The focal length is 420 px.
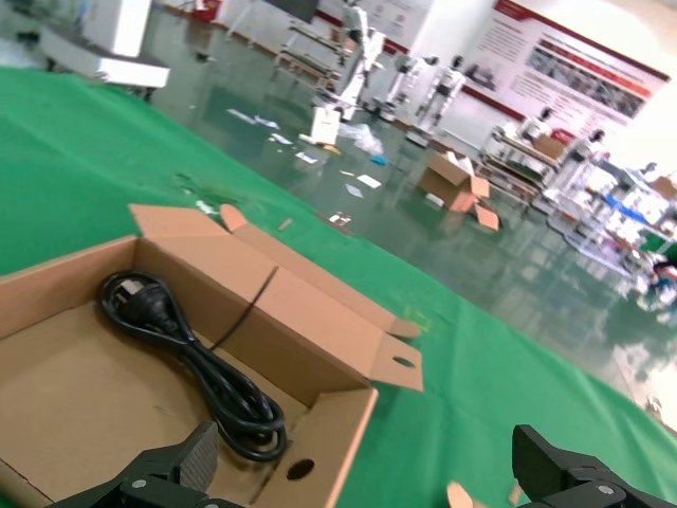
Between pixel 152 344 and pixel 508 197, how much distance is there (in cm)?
611.8

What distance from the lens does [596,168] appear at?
5537 mm

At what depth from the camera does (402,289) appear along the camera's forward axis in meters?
0.609

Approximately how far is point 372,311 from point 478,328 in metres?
0.192

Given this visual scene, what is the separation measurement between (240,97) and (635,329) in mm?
4273

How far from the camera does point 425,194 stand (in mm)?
4124

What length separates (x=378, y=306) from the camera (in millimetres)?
535

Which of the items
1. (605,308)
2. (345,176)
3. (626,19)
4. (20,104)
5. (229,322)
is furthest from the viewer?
(626,19)

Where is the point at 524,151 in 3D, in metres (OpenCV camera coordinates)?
(2.525, -1.445, 5.678)

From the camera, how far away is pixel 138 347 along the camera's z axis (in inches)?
12.58

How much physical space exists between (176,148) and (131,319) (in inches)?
16.96

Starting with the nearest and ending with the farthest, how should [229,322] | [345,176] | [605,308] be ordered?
[229,322] < [345,176] < [605,308]

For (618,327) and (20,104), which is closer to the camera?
(20,104)

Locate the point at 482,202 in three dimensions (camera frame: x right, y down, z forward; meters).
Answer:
(1.538, -0.586, 4.482)

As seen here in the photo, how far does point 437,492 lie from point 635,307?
4.938 meters

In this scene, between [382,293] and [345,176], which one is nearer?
[382,293]

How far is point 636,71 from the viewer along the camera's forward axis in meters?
5.454

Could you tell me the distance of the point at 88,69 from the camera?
226.6 cm

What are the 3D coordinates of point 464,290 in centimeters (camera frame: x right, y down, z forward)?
(83.6, 22.7, 279.3)

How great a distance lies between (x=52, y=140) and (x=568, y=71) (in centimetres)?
670.6

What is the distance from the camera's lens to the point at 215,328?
35.4cm

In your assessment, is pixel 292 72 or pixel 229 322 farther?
pixel 292 72

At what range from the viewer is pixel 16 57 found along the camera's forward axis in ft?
7.908
